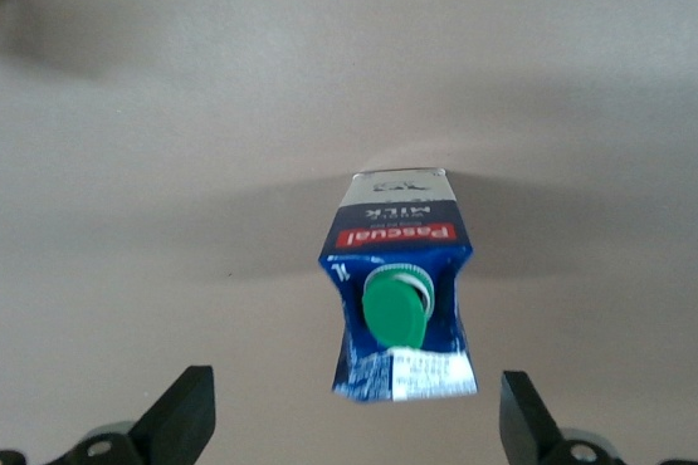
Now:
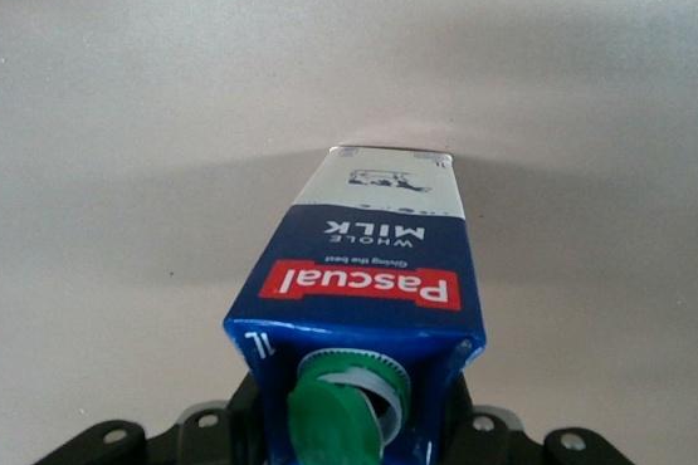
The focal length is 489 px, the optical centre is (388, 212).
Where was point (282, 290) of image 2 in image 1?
[348, 243]
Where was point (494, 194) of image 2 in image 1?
[481, 209]
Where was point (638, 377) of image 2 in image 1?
[600, 358]
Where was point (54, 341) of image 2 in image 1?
[131, 330]
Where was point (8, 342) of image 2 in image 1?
[94, 331]
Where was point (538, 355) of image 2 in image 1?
[520, 339]
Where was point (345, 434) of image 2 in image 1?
[393, 316]
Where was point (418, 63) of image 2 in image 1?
[423, 112]
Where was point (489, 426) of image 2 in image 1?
on the gripper
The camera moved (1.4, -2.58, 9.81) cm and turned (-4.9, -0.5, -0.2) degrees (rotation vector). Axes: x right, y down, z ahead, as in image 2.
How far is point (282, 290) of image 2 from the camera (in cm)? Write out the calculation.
Match in image 1: (348, 243)
Lens distortion: small
Without the rotation = (348, 243) rotated by (4.9, 0.5, 0.2) degrees = (352, 201)
Shift in y = 201 - 290 = -89 px
Pixels from centre = 201 - 212 = -11 px
Depth = (focal length * move down - pixels from centre * move ahead) / shift = (489 * (-2.58) - (-11) * 9.81) / (-89) = (-1261.62 - (-107.91)) / (-89) = -1153.71 / (-89) = 13.0 cm
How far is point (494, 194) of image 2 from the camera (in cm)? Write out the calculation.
Match in image 1: (481, 209)
Lens distortion: small
Without the rotation = (481, 209) rotated by (4.9, 0.5, 0.2) degrees = (486, 167)
Shift in y = 167 - 194 = -27 px
Pixels from centre = 167 - 212 = -45 px
Depth = (focal length * move down - pixels from centre * move ahead) / shift = (489 * (-2.58) - (-45) * 9.81) / (-27) = (-1261.62 - (-441.45)) / (-27) = -820.17 / (-27) = 30.4 cm
